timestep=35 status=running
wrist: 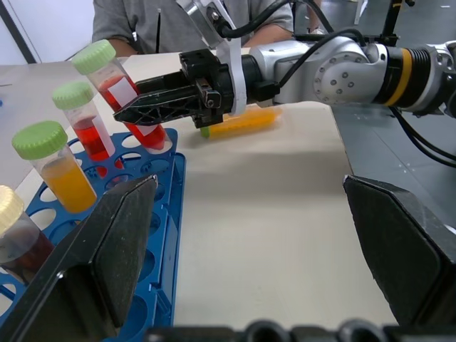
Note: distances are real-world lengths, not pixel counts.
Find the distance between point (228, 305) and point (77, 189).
Approximately 151 mm.
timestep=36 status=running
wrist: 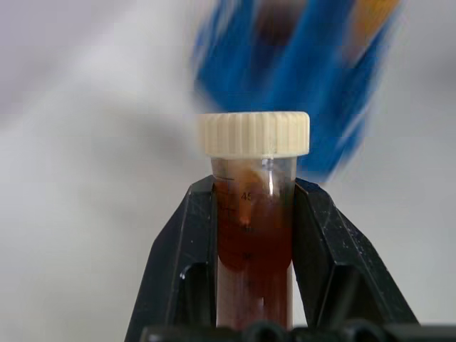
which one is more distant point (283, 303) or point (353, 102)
Point (353, 102).
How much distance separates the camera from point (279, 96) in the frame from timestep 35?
Approximately 284 mm.
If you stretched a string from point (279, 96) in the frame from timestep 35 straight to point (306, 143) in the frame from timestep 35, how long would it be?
Approximately 86 mm.
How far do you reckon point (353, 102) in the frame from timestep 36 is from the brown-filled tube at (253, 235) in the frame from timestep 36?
Approximately 161 mm.
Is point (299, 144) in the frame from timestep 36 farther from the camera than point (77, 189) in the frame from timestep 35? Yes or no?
No.
